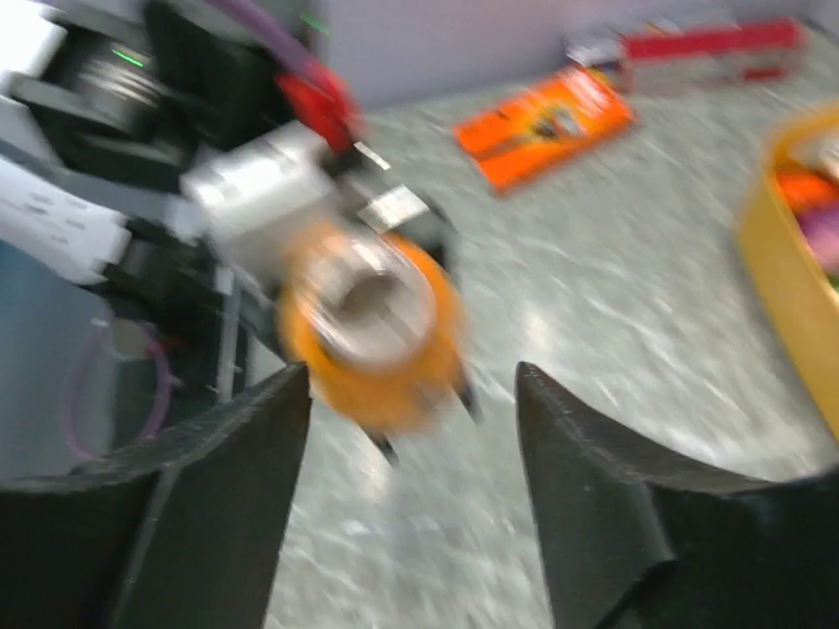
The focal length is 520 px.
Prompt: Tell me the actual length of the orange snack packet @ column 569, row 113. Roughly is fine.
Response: About 0.18 m, I think.

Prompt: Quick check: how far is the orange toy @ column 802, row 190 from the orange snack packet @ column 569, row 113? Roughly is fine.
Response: Roughly 0.25 m.

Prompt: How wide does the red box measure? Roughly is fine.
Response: Approximately 0.06 m.

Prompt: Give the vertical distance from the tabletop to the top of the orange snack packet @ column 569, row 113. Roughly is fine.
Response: It reaches 0.02 m.

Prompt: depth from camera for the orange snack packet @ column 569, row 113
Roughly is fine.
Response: It's roughly 0.59 m from the lens.

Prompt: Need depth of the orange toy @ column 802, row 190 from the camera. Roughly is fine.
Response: About 0.45 m from the camera.

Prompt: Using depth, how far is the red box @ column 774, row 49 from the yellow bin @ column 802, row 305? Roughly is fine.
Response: Just about 0.33 m.

